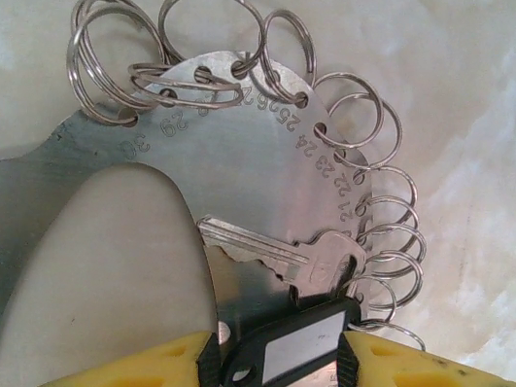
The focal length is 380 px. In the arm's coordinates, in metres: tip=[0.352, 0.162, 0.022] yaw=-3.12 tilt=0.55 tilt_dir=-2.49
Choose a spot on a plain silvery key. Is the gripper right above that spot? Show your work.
Plain silvery key: pixel (312, 267)
Going straight down, the gripper lands at: (264, 335)
Gap right in the picture ≈ 0.020 m
Gap up in the picture ≈ 0.014 m
Picture right, in the arm's axes = (cos(yaw), sin(yaw)) = (cos(-3.12), sin(-3.12)) = (-1.000, -0.022)
Picture up, in the arm's axes = (-sin(yaw), cos(yaw)) = (0.022, -1.000)
Move = gap right * picture right + gap up * picture up = 0.020 * (-1.000, -0.022) + 0.014 * (0.022, -1.000) = (-0.020, -0.014) m
New position = tip + move = (0.352, 0.162) + (-0.020, -0.014) = (0.332, 0.148) m
Distance to move = sqrt((-0.020)^2 + (-0.014)^2) = 0.024 m
Lined up (within 0.02 m)? 0.024 >= 0.02, so no
